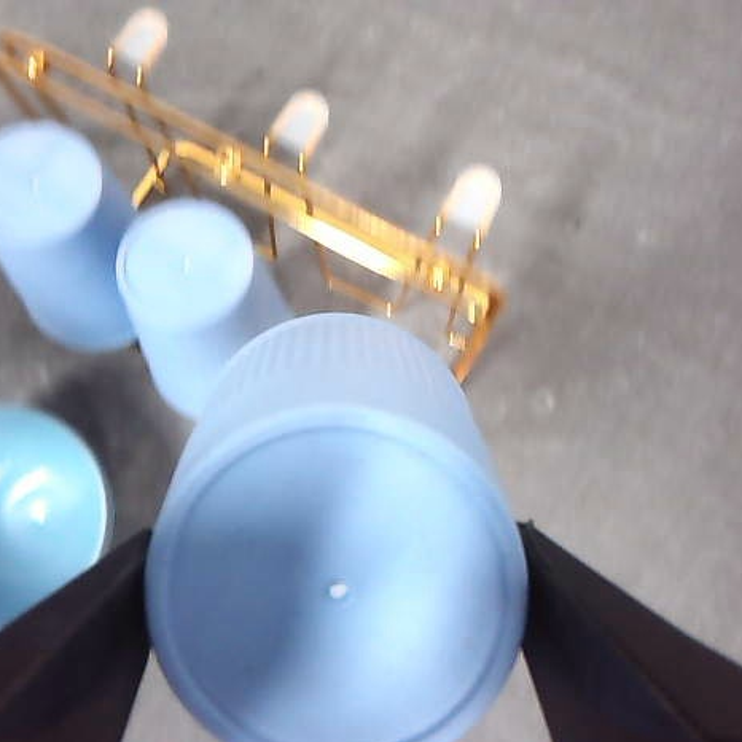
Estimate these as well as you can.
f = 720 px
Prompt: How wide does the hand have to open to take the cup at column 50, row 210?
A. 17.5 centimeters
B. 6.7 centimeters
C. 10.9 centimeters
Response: B. 6.7 centimeters

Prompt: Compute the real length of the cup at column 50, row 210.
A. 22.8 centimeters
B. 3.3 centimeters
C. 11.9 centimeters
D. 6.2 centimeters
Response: C. 11.9 centimeters

